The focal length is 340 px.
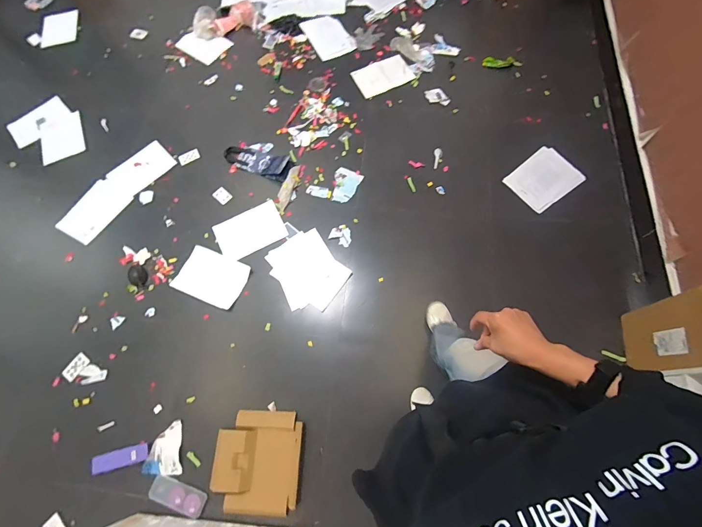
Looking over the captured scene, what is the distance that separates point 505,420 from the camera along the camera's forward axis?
1.252 feet

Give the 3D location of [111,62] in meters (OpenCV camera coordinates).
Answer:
(-1.262, -1.061, 1.863)

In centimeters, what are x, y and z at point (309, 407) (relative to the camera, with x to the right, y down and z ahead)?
(-14.6, 50.5, 122.4)

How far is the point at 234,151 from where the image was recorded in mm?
1616

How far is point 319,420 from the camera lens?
1.216 m

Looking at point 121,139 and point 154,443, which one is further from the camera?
point 121,139

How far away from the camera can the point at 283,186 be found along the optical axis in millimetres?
1526

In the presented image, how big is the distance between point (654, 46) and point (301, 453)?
192.5cm

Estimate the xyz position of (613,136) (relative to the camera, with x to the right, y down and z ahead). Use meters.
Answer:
(1.087, -0.527, 1.380)

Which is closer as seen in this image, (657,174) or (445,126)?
(657,174)

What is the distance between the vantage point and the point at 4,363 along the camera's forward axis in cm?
140.2

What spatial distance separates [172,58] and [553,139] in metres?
1.925

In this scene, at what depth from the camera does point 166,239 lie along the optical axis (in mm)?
1499

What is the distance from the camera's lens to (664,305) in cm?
99.8

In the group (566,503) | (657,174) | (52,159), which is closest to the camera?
(566,503)

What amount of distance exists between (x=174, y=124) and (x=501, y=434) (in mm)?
1873

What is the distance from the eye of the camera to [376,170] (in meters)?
1.520

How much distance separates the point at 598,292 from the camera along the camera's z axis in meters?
1.245

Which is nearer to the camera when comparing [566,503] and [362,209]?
[566,503]

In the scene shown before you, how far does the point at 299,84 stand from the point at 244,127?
13.65 inches

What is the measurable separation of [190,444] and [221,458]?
0.420 ft

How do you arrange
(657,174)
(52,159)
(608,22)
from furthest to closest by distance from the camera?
(52,159) > (608,22) > (657,174)

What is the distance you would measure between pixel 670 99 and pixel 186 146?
76.04 inches
